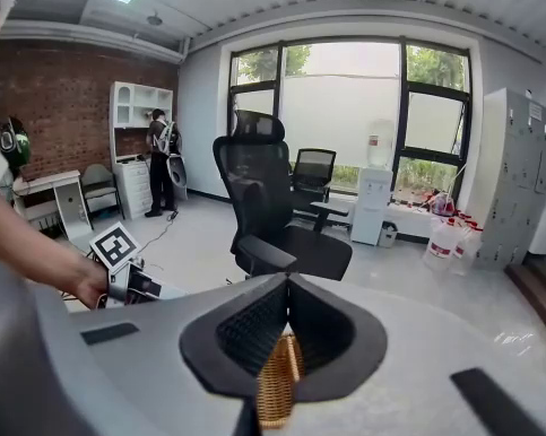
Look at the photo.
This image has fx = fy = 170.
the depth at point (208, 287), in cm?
about 129.2 cm
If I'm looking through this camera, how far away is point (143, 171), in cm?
about 211.5 cm
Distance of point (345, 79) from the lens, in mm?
about 1677 mm
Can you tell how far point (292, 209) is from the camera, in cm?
about 112.5 cm
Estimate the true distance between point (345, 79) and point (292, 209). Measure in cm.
about 200.0 cm
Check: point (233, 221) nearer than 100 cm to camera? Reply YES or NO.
NO
